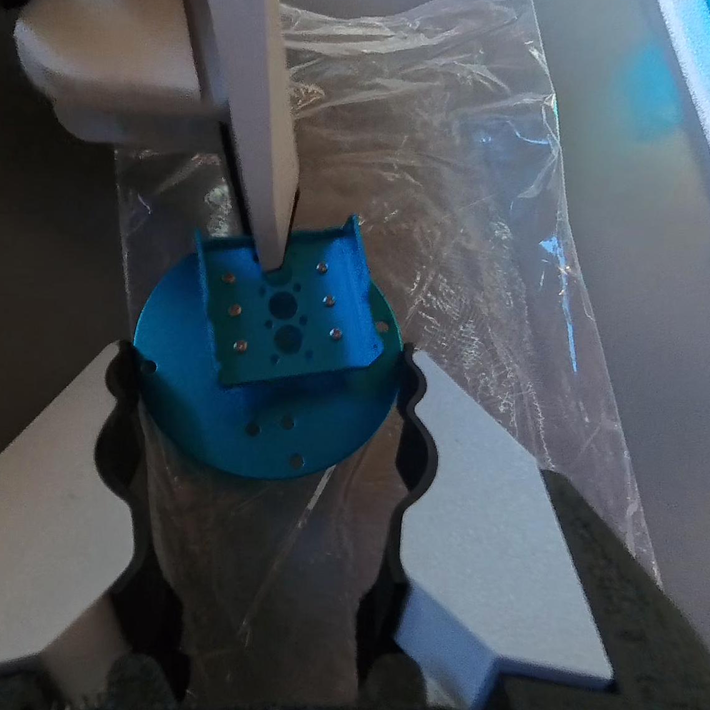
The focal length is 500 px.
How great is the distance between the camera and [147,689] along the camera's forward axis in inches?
2.00

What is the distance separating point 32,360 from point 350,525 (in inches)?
4.20

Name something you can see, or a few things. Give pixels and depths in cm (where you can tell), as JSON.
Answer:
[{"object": "blue metal disc", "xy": [258, 430], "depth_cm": 13.2}, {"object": "clear plastic bag", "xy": [420, 190]}, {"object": "blue U-shaped bracket", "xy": [284, 314], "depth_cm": 14.1}]

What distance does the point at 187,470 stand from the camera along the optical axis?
0.139 m

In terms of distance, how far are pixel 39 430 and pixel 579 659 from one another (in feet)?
0.311

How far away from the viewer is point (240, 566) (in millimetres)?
136

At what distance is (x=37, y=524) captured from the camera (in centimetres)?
6.9

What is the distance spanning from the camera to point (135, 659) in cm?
5.4

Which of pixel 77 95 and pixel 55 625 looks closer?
pixel 55 625

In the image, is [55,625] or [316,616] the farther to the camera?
[316,616]

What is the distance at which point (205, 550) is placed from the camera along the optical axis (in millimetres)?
133

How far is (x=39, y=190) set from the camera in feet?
0.483

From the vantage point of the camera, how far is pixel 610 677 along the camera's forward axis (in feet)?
0.202

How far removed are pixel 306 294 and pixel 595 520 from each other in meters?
0.087

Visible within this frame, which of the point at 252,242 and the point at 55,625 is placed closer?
the point at 55,625

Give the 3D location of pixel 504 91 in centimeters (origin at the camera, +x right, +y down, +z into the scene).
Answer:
(6.2, -11.7, 25.3)

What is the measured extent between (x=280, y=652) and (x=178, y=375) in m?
0.083

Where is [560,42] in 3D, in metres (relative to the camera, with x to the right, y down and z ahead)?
(0.095, -0.152, 0.283)
